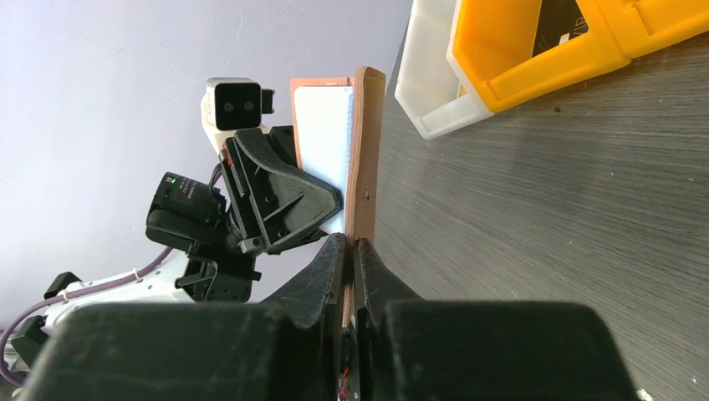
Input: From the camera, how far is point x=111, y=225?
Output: approximately 70.2 centimeters
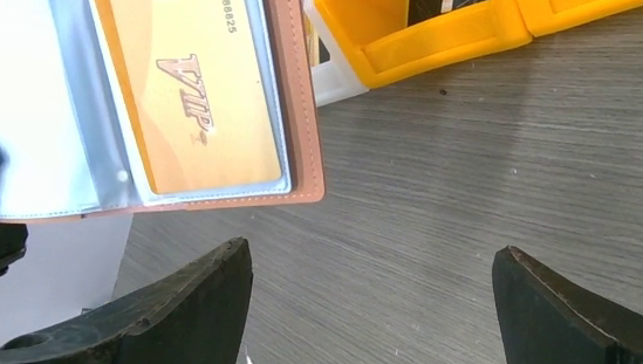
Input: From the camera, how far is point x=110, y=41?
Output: approximately 19.0 centimeters
